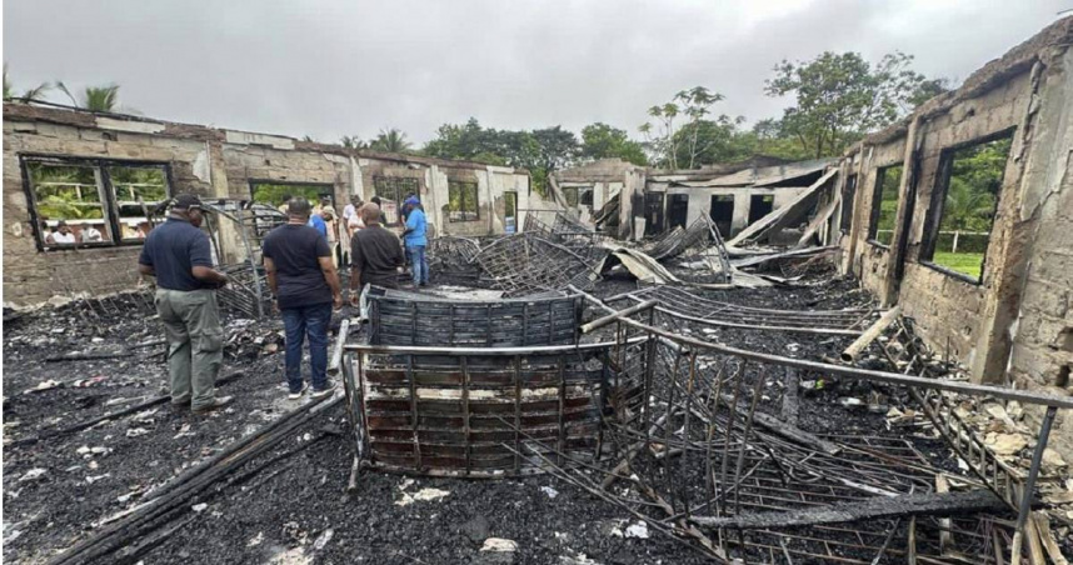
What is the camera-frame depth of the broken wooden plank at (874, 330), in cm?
196.0
